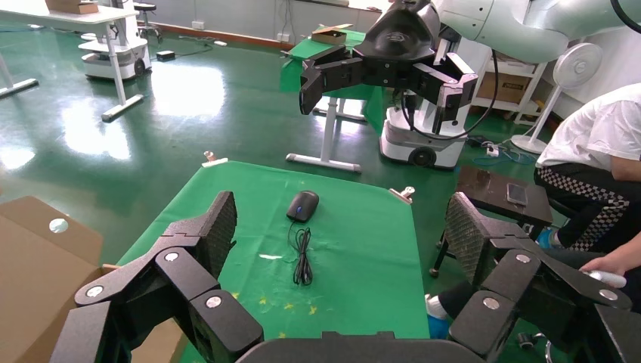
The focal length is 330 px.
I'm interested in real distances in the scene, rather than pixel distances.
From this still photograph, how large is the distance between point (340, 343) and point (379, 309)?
0.56 metres

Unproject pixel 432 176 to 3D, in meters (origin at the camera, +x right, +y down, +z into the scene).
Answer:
(0.827, -0.067, 2.439)

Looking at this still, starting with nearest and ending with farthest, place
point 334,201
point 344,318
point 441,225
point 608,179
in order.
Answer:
point 344,318 < point 334,201 < point 608,179 < point 441,225

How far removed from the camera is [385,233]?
762mm

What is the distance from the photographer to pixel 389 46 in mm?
323

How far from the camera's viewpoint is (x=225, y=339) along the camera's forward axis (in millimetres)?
76

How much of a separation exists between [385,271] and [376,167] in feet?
6.12

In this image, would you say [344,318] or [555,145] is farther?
[555,145]

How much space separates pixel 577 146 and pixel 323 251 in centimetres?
138.5

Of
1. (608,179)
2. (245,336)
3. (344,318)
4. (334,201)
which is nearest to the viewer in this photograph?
(245,336)

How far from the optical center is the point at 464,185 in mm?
1468

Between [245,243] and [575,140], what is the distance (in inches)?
60.22

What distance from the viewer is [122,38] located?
10.154 feet

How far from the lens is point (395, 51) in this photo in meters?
0.32

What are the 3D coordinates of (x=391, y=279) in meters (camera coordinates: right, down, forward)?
(0.138, 0.186, 0.651)

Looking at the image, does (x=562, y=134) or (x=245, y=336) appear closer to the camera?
(x=245, y=336)

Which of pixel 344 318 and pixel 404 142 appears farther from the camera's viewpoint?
pixel 404 142

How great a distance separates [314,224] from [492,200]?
96.7 centimetres

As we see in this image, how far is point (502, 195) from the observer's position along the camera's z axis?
1.43 m

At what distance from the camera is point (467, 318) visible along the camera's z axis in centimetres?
7.9

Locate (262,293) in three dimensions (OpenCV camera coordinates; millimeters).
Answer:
(-107, 195, 597)

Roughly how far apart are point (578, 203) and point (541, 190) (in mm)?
148

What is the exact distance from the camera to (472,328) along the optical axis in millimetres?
77
